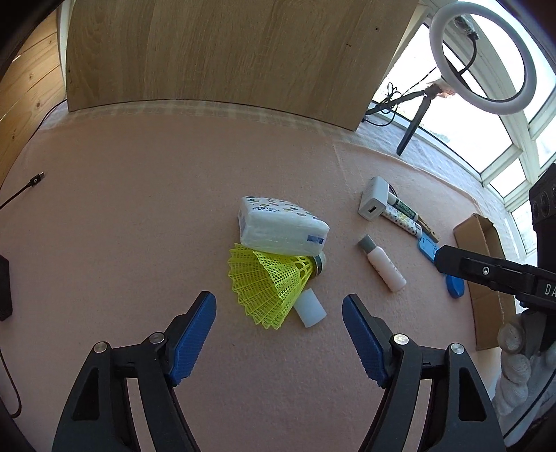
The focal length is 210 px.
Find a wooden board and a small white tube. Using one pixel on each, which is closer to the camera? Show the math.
Wooden board: at (317, 60), depth ~ 24.2 cm
Small white tube: at (308, 305), depth ~ 16.9 cm
Compare the depths: 16.9 < 24.2
Answer: small white tube
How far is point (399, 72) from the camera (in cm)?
33.4
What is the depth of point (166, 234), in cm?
17.1
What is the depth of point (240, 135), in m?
0.26
